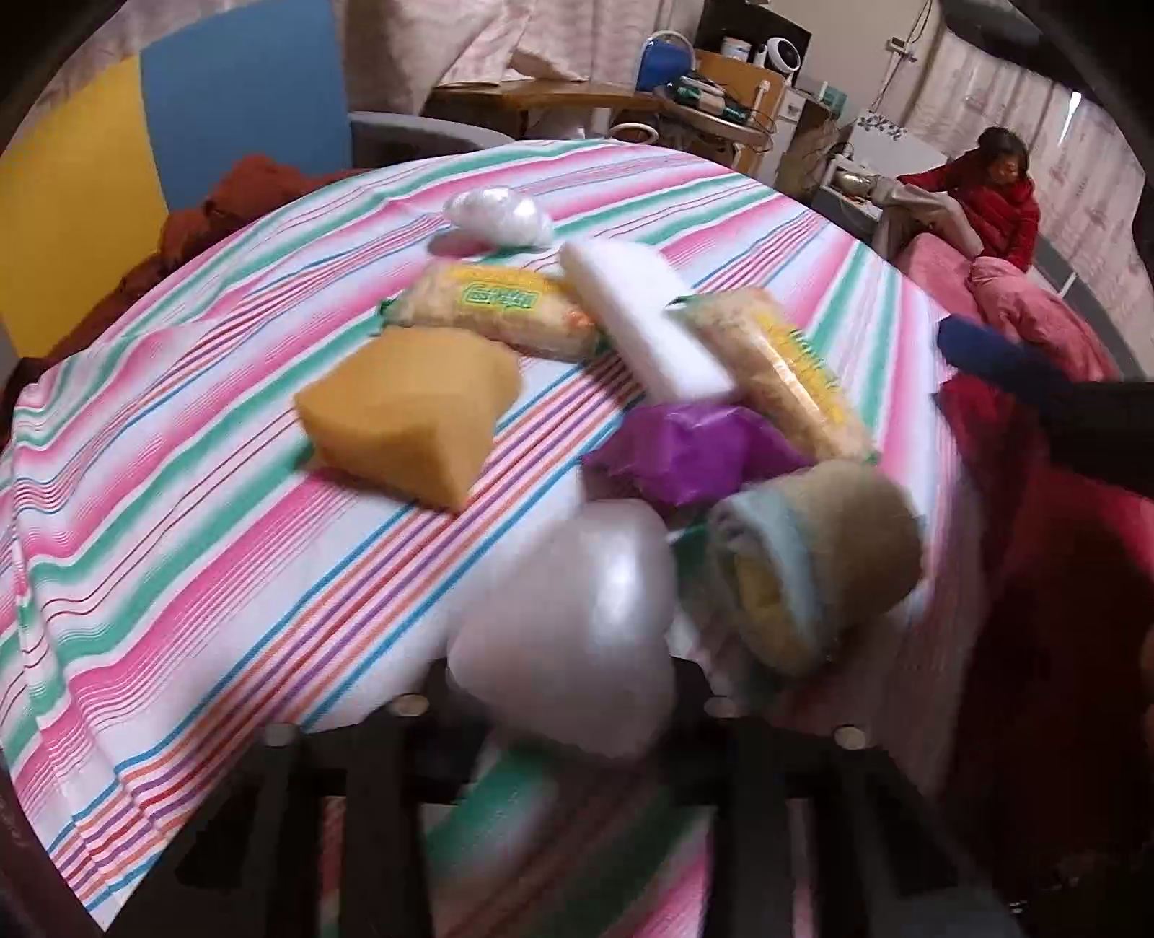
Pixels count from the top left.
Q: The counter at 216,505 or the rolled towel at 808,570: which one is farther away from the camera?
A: Farther: the counter
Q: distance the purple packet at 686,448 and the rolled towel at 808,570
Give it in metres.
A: Looks like 0.05 metres.
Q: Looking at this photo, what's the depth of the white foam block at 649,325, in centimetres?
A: Maybe 16 centimetres.
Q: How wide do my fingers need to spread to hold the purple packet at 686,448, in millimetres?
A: About 33 millimetres, judging by the image.
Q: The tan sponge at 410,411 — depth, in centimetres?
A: About 12 centimetres from the camera.
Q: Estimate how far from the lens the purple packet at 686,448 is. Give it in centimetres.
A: Its depth is about 12 centimetres.
